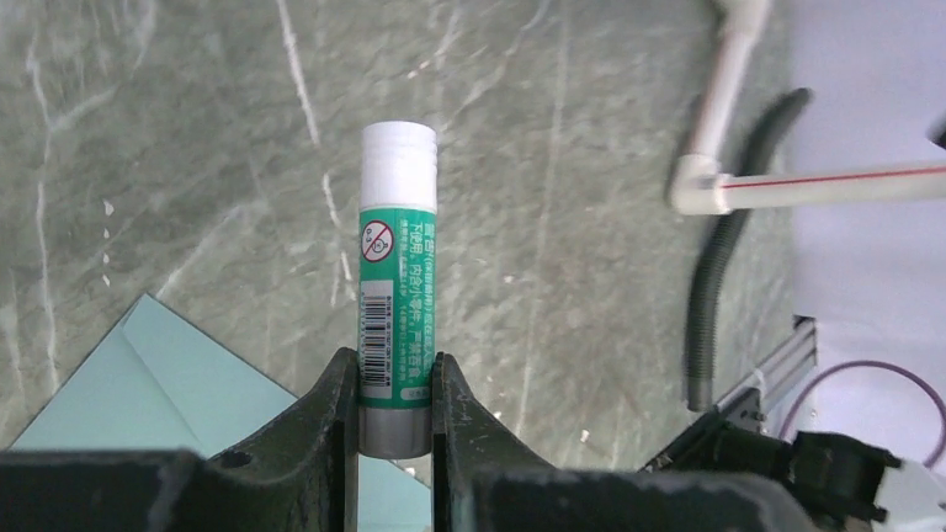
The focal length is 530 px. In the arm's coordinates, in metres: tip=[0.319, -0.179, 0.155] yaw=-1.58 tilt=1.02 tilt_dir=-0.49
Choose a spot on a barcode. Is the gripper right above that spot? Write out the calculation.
Barcode: at (375, 335)
Spot straight below the gripper: (243, 324)
Error right in the image ≈ -0.018 m, ignoring height (the point only appears right of the landing spot because of the viewpoint)
Error up in the image ≈ 0.010 m, ignoring height (the point only appears below the landing spot because of the viewpoint)
Image right, in the arm's axes = (cos(yaw), sin(yaw)) = (cos(-1.58), sin(-1.58)) = (-0.009, -1.000)
Image up, in the arm's axes = (-sin(yaw), cos(yaw)) = (1.000, -0.009)
Move = error right × image right + error up × image up = -0.018 × (-0.009, -1.000) + 0.010 × (1.000, -0.009) = (0.010, 0.018) m
Target = tip + move = (0.319, -0.179) + (0.010, 0.018) = (0.329, -0.161) m
Length of the move = √(0.010² + 0.018²) = 0.021 m
Lined up (within 0.02 m)? 0.021 ≥ 0.02, so no
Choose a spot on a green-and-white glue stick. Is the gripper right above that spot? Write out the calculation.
Green-and-white glue stick: at (399, 165)
Spot straight below the gripper: (243, 324)
Error right in the image ≈ -0.012 m, ignoring height (the point only appears right of the landing spot because of the viewpoint)
Error up in the image ≈ 0.050 m
Image right, in the arm's axes = (cos(yaw), sin(yaw)) = (cos(-1.58), sin(-1.58)) = (-0.009, -1.000)
Image up, in the arm's axes = (-sin(yaw), cos(yaw)) = (1.000, -0.009)
Move = error right × image right + error up × image up = -0.012 × (-0.009, -1.000) + 0.050 × (1.000, -0.009) = (0.050, 0.012) m
Target = tip + move = (0.319, -0.179) + (0.050, 0.012) = (0.369, -0.167) m
Length of the move = √(0.050² + 0.012²) = 0.051 m
Lined up (within 0.02 m)? 0.051 ≥ 0.02, so no
